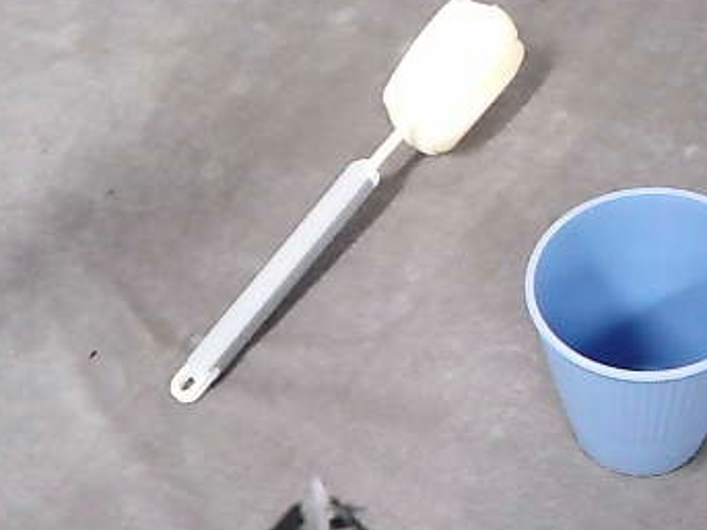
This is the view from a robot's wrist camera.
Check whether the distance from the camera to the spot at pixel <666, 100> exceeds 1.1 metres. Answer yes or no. No.
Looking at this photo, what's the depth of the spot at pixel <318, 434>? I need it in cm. 44.7 centimetres.
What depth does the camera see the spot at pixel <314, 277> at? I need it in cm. 50.7 centimetres.
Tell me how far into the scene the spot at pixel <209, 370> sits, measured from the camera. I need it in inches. 18.8 inches.
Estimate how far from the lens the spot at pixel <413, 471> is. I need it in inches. 16.7 inches.
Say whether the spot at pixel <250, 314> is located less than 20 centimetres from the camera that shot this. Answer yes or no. No.
